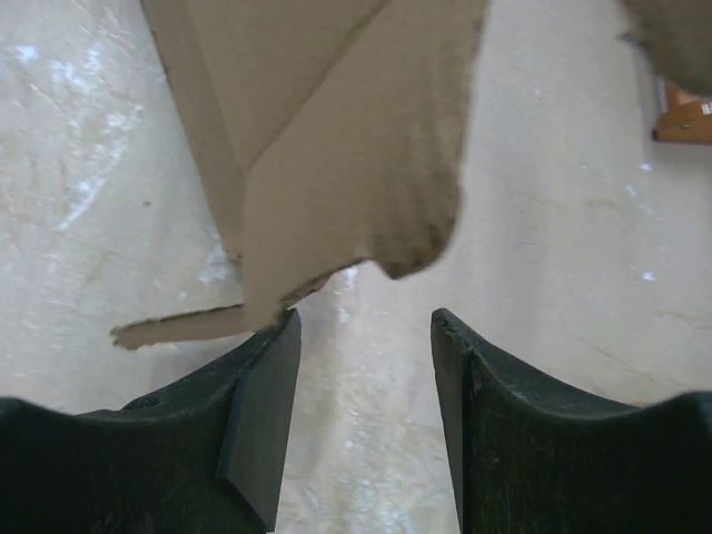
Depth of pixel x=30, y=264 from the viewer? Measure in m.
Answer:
0.188 m.
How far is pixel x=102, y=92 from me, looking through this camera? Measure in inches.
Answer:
8.1 in.
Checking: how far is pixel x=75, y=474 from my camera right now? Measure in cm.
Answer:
4.2 cm.
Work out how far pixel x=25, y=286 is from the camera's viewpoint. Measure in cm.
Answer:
18.6 cm.
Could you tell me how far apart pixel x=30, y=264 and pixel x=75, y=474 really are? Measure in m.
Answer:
0.189 m.
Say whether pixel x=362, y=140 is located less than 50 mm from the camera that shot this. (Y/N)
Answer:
N.
